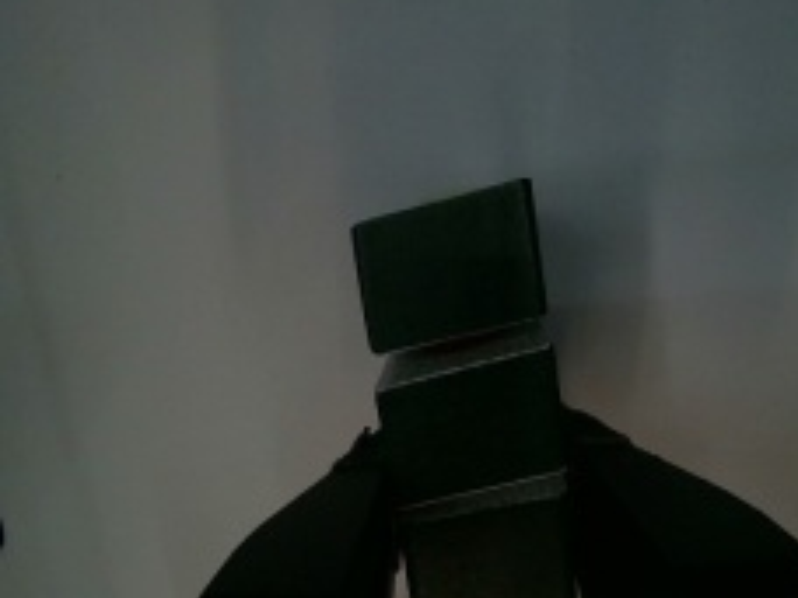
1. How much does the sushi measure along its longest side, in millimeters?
33 mm.
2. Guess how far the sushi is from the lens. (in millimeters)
104 mm.
